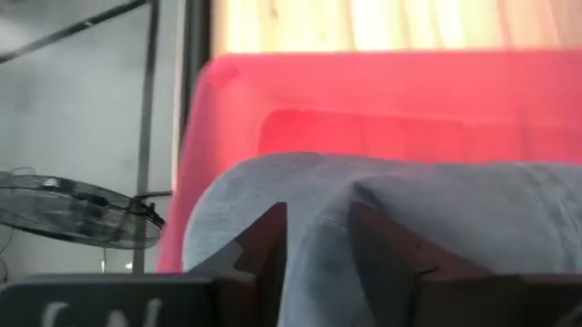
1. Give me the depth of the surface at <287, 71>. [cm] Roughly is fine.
It's about 20 cm away.
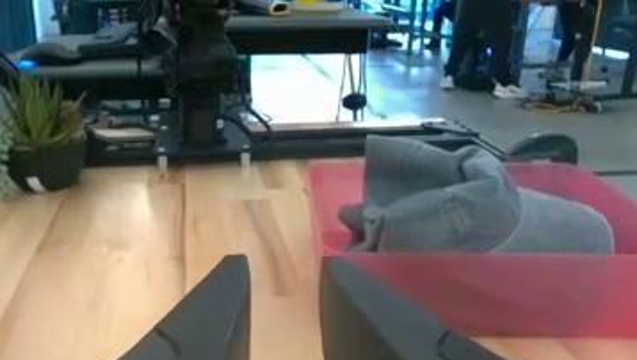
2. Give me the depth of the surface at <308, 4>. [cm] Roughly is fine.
It's about 123 cm away.
